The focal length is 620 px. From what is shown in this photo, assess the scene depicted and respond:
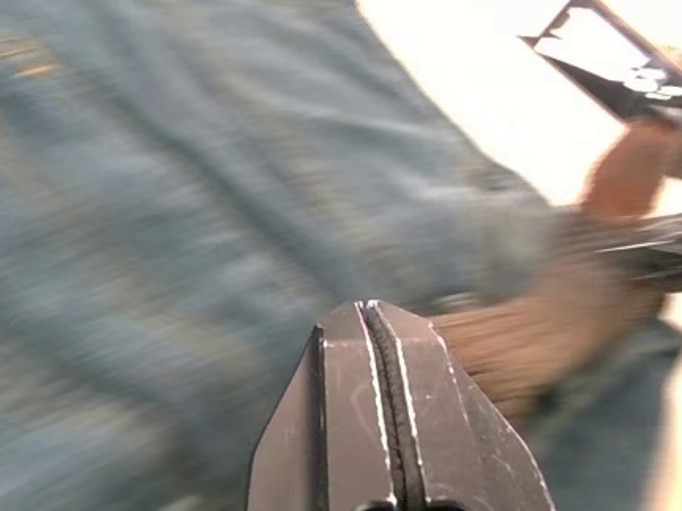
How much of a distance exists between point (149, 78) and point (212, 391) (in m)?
0.124

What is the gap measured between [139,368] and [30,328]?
22mm

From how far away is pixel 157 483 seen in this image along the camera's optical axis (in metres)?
0.109

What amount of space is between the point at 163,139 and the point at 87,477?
0.369 ft

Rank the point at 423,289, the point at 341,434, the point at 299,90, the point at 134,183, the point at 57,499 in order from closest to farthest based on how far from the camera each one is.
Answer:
the point at 341,434 → the point at 57,499 → the point at 134,183 → the point at 423,289 → the point at 299,90

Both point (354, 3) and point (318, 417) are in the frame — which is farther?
point (354, 3)

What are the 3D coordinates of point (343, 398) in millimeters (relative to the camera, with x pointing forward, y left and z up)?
(69, 0, -16)

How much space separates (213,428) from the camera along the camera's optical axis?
12.5 centimetres

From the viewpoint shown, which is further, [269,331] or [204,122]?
[204,122]

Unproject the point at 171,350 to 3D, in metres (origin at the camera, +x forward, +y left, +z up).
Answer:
(0.132, 0.036, -0.020)

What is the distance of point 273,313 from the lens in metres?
0.158

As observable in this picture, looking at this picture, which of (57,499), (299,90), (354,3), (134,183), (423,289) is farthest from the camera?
(354,3)

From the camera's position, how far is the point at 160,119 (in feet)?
0.638

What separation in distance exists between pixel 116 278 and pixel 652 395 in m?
0.179

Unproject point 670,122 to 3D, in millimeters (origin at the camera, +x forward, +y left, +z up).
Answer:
(215, -111, 45)

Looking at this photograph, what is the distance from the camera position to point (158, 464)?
112 millimetres

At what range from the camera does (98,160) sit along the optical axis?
0.164 metres

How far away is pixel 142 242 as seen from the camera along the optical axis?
0.151 m

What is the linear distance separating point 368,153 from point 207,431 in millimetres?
168

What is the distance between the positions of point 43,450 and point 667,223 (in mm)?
209

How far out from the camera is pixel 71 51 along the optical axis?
7.62 inches

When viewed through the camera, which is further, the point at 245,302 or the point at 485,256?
the point at 485,256

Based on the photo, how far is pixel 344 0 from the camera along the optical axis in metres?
0.366
